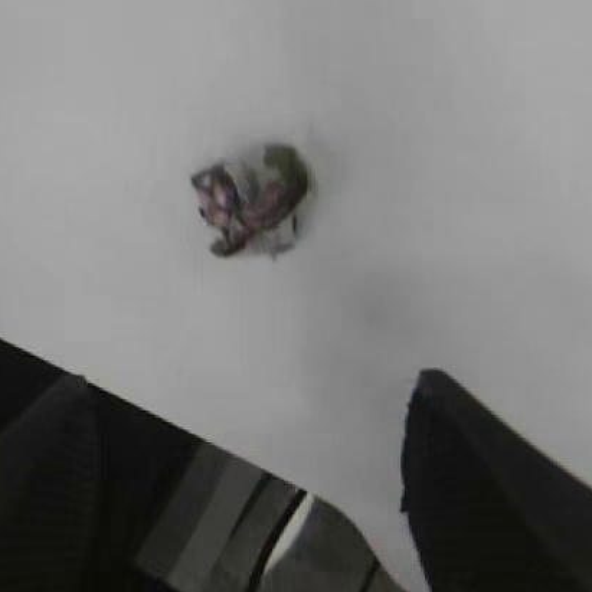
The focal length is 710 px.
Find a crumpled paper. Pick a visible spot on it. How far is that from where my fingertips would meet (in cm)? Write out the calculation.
Where the fingertips would meet: at (244, 392), depth ≈ 12.1 cm
Crumpled paper: at (252, 202), depth ≈ 25.7 cm
Forward = object depth - fingertip depth = 25.7 - 12.1 = 13.6 cm
Right of the fingertips ≈ 0.2 cm
Down from the fingertips ≈ -4.1 cm
Total distance = sqrt(forward^2 + right^2 + down^2) = sqrt(13.6^2 + 0.2^2 + (-4.1)^2) = 14.2 cm
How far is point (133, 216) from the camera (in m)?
0.290
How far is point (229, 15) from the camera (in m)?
0.264
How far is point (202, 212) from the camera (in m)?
0.272
